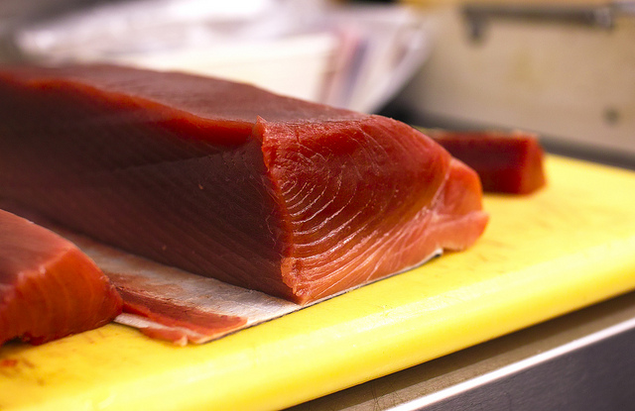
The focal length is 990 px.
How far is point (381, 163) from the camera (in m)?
0.647
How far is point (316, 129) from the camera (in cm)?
61.7
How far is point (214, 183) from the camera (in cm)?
64.6
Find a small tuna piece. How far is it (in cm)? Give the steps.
Position in the image: (498, 157)
Endpoints: (426, 131), (544, 175)
Span in pixels = √((544 − 426)² + (175 − 131)²) = 126 px
Real span ≈ 10.5 cm
Distance = focal length × real span ÷ span in pixels = 990 × 10.5 ÷ 126 = 82.5 cm
